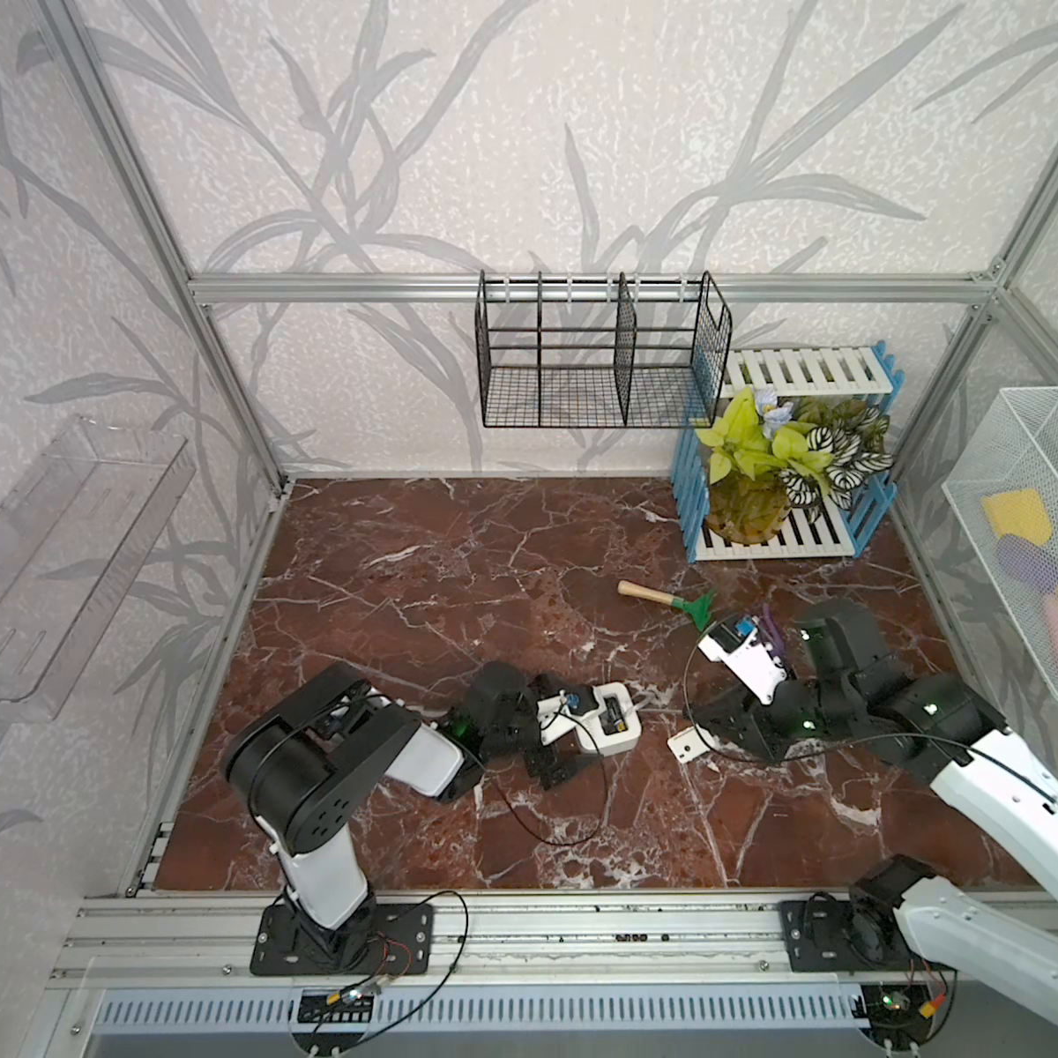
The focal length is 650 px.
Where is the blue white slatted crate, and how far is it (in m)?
(840, 528), 1.129 m
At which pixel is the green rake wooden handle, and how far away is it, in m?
(700, 607), 1.042 m
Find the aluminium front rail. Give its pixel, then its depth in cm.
(478, 936), 76.6 cm
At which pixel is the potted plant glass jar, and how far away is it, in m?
(771, 459), 0.921 m
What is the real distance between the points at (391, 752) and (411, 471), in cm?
82.3
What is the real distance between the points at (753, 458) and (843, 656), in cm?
41.5
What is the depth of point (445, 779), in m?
0.676
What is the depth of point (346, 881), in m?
0.617
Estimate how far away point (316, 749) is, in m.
0.508
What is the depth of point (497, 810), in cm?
85.1
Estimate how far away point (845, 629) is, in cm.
56.2
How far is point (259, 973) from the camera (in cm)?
72.4
